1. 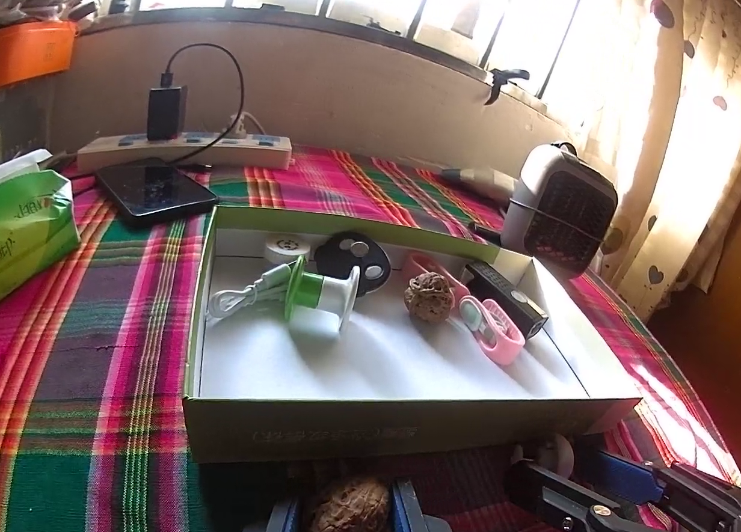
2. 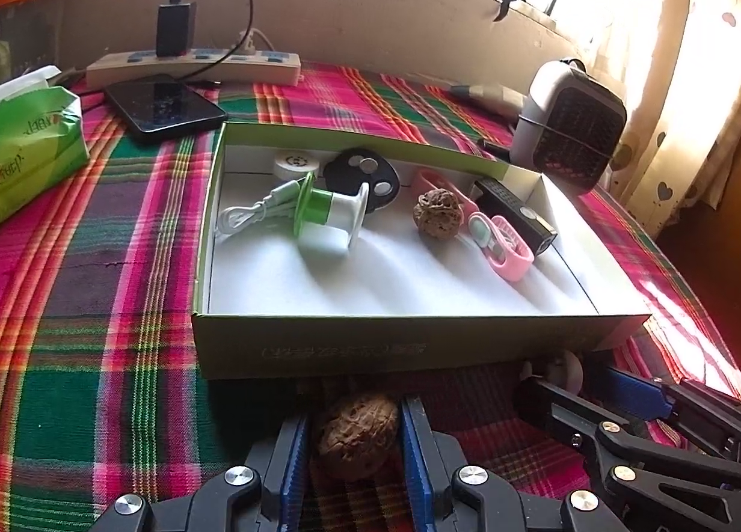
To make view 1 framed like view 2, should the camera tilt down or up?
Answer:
down
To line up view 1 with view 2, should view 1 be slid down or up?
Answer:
up
